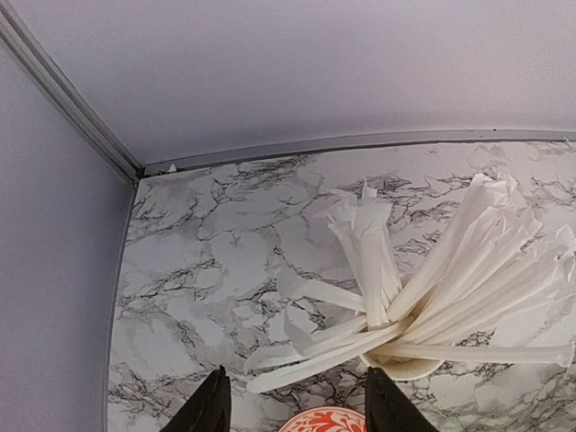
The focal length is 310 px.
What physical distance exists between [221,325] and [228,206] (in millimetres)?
168

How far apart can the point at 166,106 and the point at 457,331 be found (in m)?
0.45

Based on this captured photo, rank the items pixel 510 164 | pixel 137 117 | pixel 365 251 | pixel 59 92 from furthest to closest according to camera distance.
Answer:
1. pixel 137 117
2. pixel 510 164
3. pixel 59 92
4. pixel 365 251

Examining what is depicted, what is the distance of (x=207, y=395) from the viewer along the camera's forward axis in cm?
7.4

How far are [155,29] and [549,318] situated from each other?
60.2 cm

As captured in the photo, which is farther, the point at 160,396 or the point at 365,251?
the point at 160,396

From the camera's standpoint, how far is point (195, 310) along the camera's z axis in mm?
378

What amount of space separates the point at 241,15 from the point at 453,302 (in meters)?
0.35

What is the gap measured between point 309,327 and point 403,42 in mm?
360

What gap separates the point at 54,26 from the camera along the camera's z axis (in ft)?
0.88

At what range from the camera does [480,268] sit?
16.0cm

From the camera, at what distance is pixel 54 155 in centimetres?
36.7

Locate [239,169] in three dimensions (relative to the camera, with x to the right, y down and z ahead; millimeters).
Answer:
(-74, -71, 467)

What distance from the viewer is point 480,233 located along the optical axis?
0.15 m

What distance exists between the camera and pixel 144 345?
367 millimetres

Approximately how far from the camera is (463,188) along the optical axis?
0.38m

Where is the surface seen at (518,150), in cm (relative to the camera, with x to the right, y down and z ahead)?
(36.5, -10.7, 39.2)

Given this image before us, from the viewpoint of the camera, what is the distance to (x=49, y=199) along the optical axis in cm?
35.4

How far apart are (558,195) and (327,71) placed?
38.9 centimetres

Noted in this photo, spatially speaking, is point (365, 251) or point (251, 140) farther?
point (251, 140)

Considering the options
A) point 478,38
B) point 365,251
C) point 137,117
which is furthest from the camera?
point 137,117

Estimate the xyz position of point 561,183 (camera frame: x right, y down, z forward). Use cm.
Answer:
(42.6, -5.4, 35.1)

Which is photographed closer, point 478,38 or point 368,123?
point 478,38
